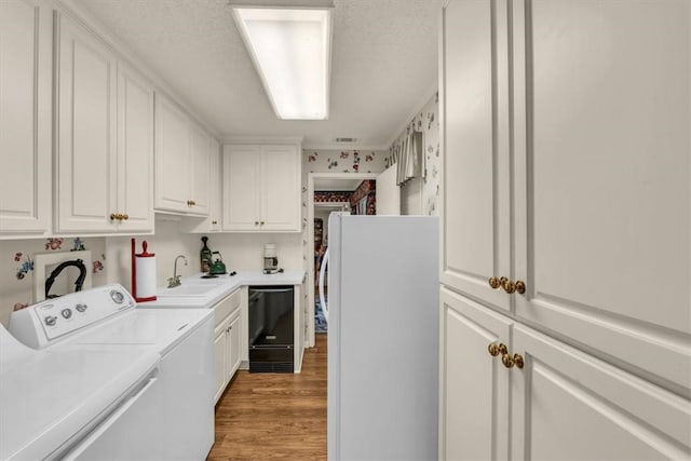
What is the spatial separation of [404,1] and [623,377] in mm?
1526

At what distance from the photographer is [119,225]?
5.56ft

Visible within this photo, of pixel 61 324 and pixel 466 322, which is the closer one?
pixel 466 322

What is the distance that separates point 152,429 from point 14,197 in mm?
1007

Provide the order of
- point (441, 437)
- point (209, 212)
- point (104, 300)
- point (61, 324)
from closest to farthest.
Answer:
point (441, 437)
point (61, 324)
point (104, 300)
point (209, 212)

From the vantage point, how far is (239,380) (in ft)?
9.59

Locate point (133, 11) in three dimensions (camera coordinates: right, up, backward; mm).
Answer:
(-973, 1006, -1446)

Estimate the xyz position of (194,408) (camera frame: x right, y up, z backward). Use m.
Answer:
(-0.81, -0.96, -1.70)

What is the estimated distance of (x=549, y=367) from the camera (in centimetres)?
60

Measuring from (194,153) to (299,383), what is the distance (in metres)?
2.26

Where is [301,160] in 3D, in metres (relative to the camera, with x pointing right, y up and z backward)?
(-0.50, 0.81, -3.63)

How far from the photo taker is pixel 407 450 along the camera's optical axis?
1.45 m

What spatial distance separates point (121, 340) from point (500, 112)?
168cm

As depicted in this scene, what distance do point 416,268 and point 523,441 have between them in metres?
0.82

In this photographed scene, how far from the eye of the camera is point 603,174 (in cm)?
48

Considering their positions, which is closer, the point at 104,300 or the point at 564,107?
the point at 564,107

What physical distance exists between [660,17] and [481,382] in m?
0.81

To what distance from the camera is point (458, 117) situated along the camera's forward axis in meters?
0.96

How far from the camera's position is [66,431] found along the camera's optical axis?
83cm

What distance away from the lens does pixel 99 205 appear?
1.54 metres

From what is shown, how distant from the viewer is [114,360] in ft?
3.91

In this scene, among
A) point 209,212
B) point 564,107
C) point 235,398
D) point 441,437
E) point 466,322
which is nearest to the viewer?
point 564,107
